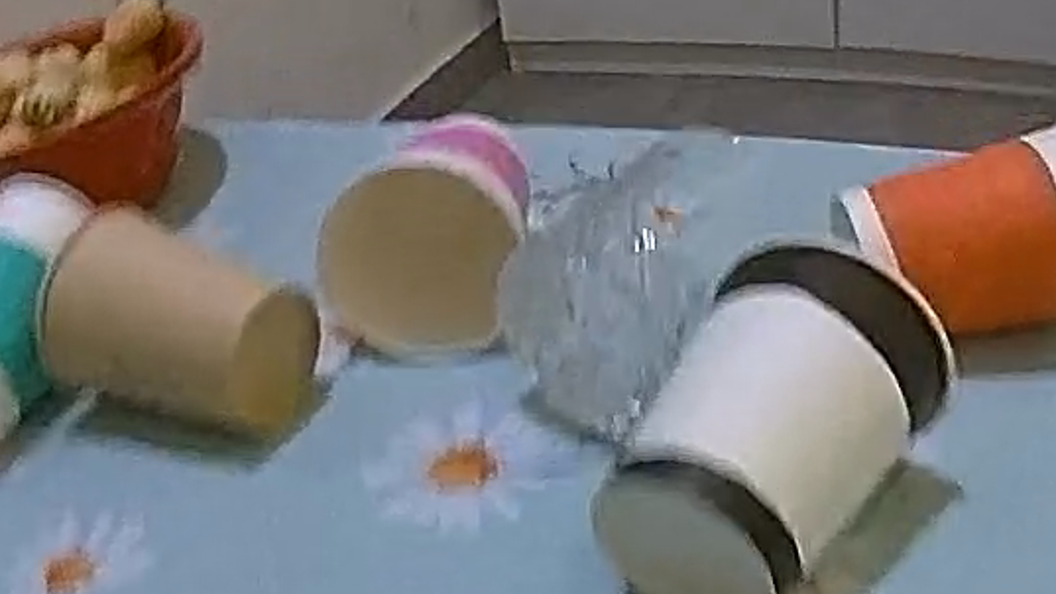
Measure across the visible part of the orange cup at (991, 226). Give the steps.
Physical span ≈ 6.1 cm
Endpoints: (967, 154), (1025, 328)
Span in the image = √((1025 − 967)² + (328 − 154)²) = 183 px
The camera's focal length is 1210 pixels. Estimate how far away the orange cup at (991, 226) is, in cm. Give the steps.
Distance = focal length × physical span ÷ span in the image = 1210 × 6.1 ÷ 183 = 40.3 cm
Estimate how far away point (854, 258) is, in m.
0.323
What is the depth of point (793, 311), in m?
0.314
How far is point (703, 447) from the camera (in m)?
0.290
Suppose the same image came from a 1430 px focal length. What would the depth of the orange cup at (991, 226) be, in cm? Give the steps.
Distance = focal length × physical span ÷ span in the image = 1430 × 6.1 ÷ 183 = 47.7 cm
